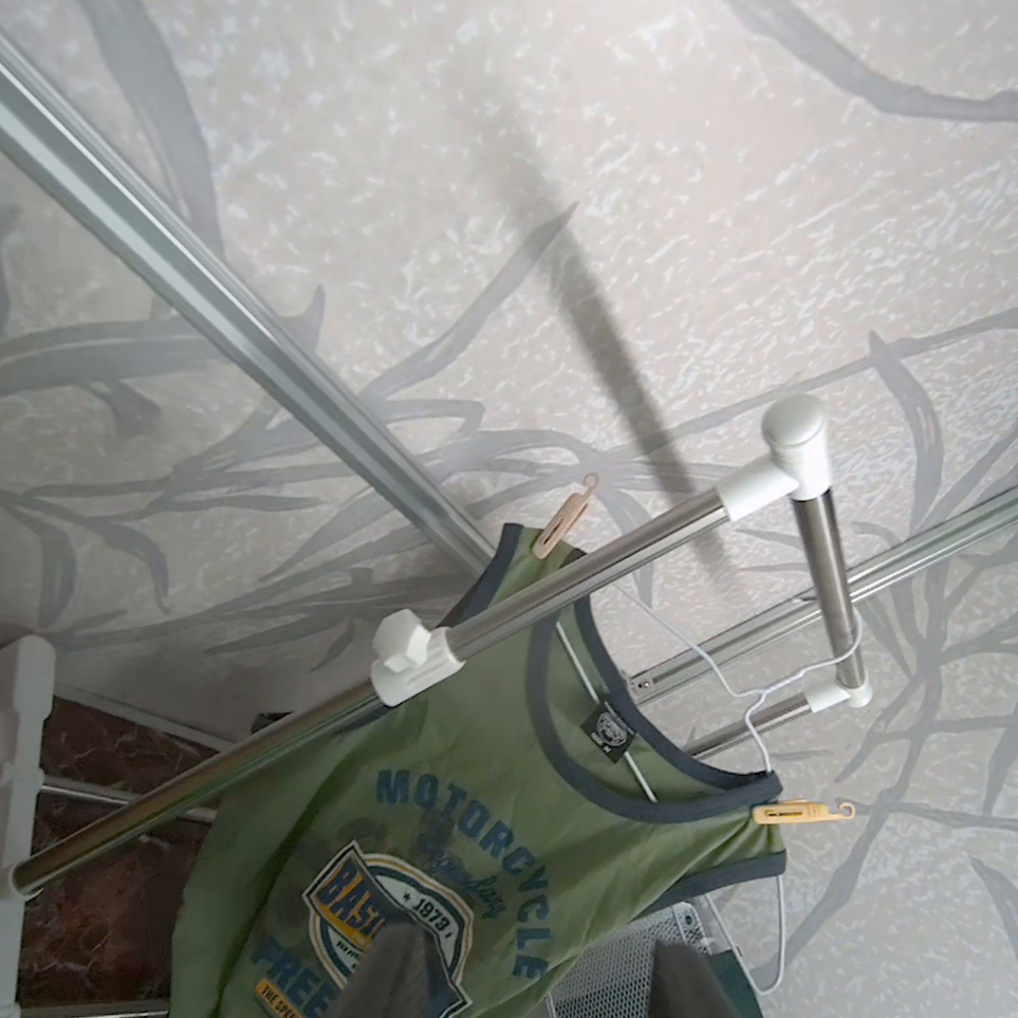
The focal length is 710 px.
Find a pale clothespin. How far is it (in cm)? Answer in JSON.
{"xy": [777, 813], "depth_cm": 56.8}
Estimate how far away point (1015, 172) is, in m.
0.529
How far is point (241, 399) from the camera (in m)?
0.506
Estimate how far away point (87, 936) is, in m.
0.576
